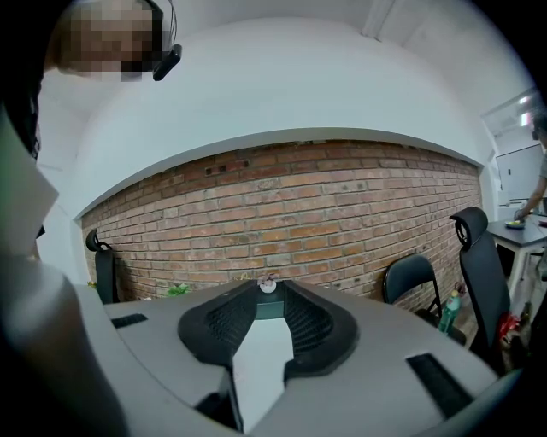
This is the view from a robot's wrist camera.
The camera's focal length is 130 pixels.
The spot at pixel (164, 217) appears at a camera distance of 24.5 in.
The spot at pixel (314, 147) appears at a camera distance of 22.8 in.
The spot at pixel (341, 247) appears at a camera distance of 22.5 in.
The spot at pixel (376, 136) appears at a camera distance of 18.9 in.
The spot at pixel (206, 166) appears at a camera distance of 23.9 in.
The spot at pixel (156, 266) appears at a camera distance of 24.7 in.
